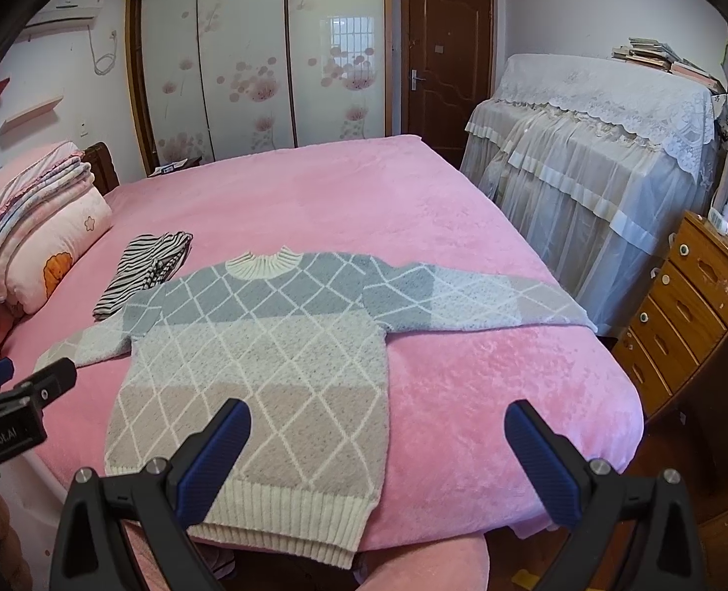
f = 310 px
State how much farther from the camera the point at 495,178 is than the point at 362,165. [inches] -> Looks like 13.2 inches.
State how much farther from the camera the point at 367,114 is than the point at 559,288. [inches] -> Looks like 58.7 inches.
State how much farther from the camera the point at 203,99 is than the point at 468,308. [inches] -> Looks like 50.6 inches.
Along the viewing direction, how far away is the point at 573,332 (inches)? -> It's 16.3 inches away.
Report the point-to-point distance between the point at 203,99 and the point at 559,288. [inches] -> Estimated: 101.1 inches.
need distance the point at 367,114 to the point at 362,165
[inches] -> Best guess: 49.4 inches.
